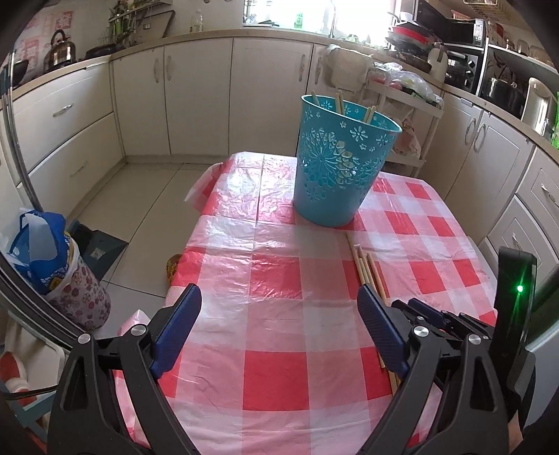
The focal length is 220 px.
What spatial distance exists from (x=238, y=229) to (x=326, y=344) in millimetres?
172

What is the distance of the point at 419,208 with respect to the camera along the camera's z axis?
0.37m

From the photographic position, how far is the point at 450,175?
782mm

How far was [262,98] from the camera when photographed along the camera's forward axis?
908mm

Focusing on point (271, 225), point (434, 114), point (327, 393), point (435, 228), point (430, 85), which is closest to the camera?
point (327, 393)

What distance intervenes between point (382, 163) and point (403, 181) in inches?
10.23

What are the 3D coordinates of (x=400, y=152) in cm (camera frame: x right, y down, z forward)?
(60.8, -37.6, 89.9)

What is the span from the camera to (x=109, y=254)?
2.094 feet

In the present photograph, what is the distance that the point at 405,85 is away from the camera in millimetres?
586

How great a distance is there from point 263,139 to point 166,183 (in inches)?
22.55

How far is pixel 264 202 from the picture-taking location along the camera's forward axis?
0.32 metres

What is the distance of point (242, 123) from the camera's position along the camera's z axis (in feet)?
3.30

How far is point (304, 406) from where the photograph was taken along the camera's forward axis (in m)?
0.13

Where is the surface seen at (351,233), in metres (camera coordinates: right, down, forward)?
(0.105, 0.008, 0.297)

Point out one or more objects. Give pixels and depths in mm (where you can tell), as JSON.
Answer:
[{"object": "blue bag", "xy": [45, 241]}, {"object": "red-checked table", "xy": [276, 280], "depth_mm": 227}, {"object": "blue perforated basket", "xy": [341, 168], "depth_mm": 227}]

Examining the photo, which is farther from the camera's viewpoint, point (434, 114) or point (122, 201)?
point (122, 201)

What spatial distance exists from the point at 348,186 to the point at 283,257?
11.5 centimetres

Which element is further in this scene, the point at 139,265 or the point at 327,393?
the point at 139,265
